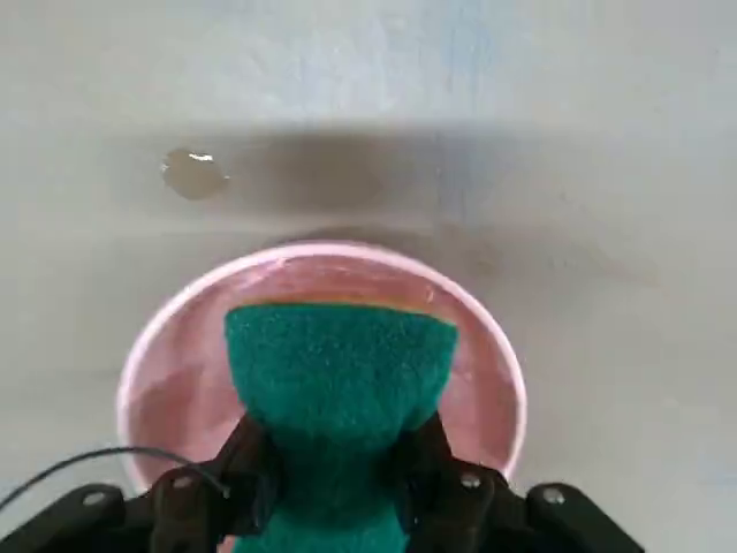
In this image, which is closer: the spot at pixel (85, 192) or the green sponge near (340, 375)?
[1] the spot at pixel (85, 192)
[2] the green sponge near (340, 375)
[2]
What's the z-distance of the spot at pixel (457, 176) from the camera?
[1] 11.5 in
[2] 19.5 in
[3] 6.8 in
[3]
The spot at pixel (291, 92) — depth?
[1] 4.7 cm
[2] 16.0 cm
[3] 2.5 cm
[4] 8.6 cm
[2]
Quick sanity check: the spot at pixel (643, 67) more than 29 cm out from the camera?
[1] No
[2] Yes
[1]
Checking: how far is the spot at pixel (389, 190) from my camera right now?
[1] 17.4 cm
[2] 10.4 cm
[1]
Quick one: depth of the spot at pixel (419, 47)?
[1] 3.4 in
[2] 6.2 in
[2]
